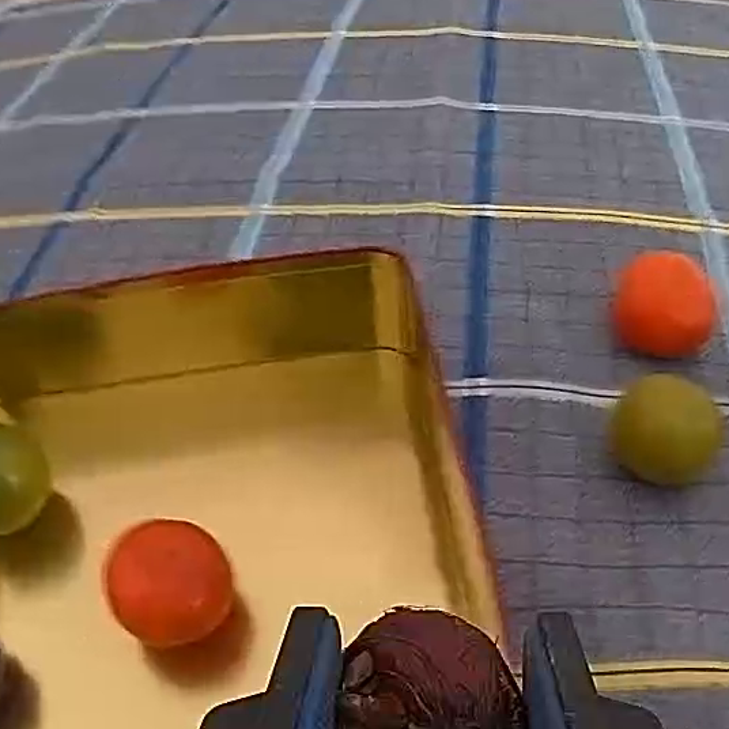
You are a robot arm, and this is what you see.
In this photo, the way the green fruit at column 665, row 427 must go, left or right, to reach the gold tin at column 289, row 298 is left.
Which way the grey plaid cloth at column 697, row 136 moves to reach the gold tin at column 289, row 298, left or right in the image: left.
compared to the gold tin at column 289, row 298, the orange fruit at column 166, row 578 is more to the left in this shot.
